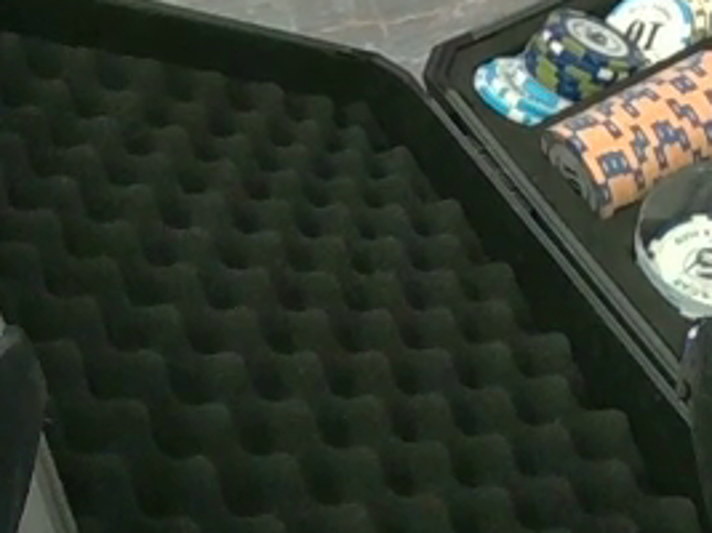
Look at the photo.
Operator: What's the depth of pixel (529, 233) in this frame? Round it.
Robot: 39 centimetres, roughly.
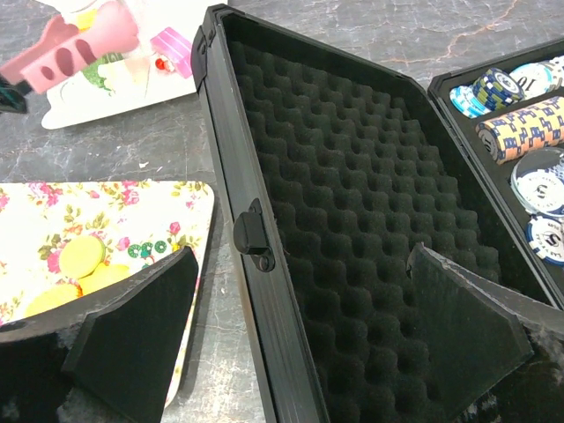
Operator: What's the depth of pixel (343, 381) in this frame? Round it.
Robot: 16 centimetres, roughly.
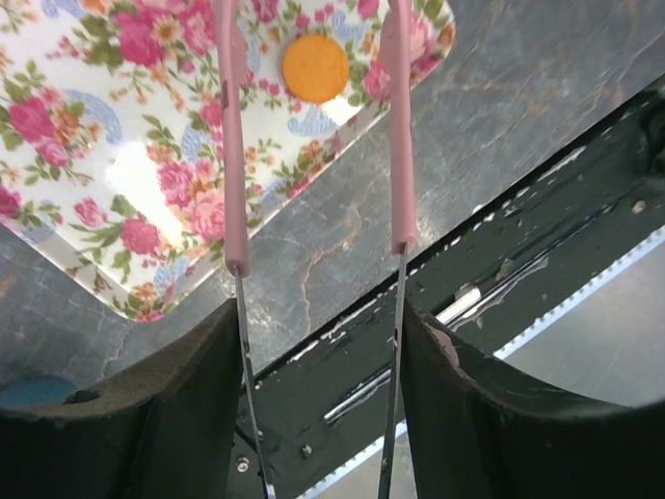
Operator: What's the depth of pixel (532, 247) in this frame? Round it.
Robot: 38 centimetres, roughly.
